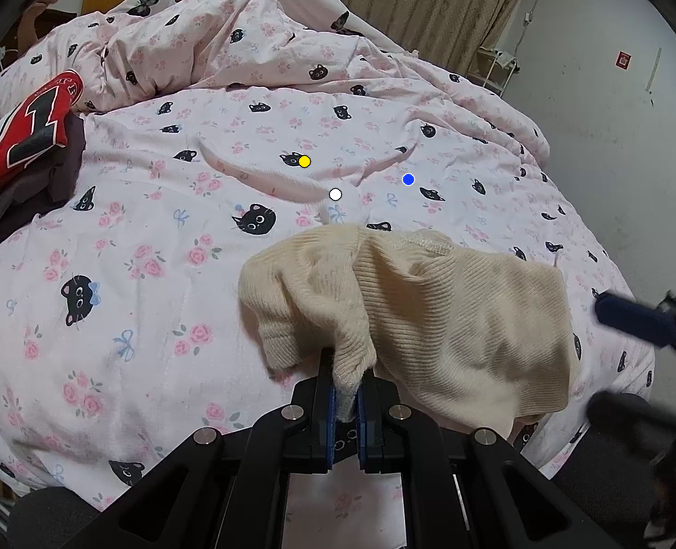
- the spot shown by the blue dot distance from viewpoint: 307mm.
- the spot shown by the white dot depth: 240mm.
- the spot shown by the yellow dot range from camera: 283mm.
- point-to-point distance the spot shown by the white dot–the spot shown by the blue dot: 115mm.
